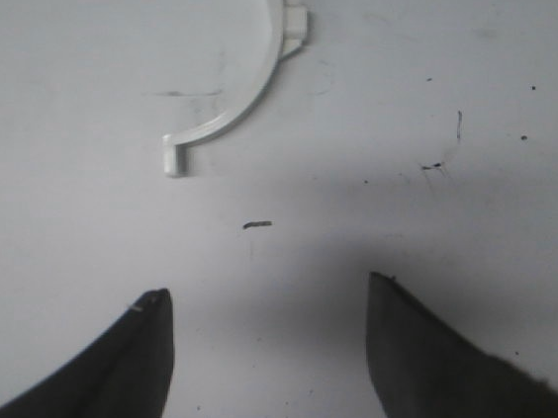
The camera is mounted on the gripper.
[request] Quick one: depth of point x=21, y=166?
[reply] 25.9 cm
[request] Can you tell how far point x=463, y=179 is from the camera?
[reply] 27.0 cm
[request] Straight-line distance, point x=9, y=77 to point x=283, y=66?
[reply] 14.8 cm
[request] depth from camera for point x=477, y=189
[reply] 27.0 cm
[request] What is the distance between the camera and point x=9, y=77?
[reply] 25.7 cm
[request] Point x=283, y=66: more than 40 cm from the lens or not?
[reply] No
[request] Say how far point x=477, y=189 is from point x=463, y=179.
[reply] 0.9 cm
